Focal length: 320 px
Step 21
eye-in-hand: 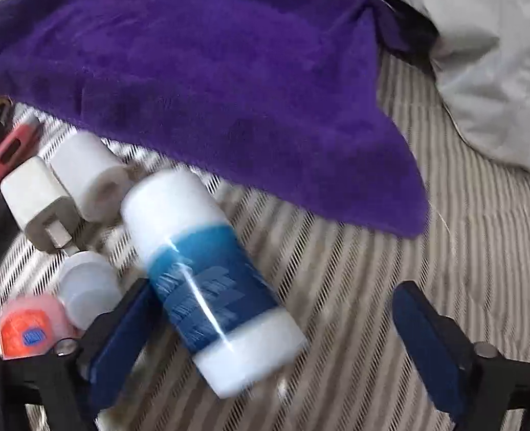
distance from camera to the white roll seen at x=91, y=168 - 11 cm
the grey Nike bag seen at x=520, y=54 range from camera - 13 cm
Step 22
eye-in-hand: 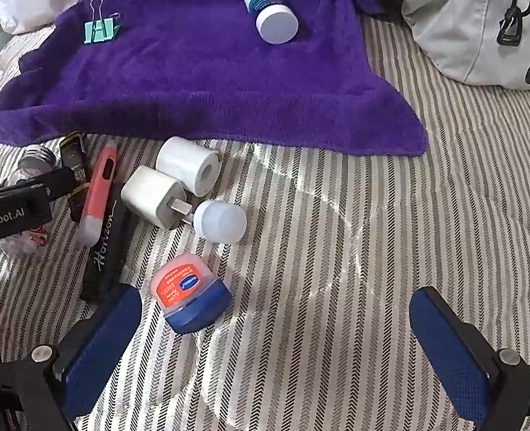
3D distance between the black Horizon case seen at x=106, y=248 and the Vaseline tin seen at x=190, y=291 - 6 cm
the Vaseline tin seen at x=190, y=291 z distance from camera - 15 cm
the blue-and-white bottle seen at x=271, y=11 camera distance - 23 cm
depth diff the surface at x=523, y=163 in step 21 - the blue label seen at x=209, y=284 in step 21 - 9 cm
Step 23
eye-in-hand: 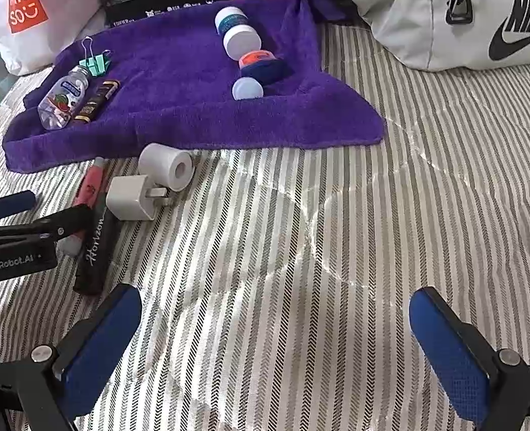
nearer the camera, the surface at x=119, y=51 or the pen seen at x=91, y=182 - the pen seen at x=91, y=182
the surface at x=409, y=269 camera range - 17 cm
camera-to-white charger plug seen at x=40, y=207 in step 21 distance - 10 cm
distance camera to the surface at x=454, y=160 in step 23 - 20 cm
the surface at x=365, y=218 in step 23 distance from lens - 19 cm
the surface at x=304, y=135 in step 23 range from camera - 21 cm
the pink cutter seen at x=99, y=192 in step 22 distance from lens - 18 cm
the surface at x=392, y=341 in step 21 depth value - 12 cm
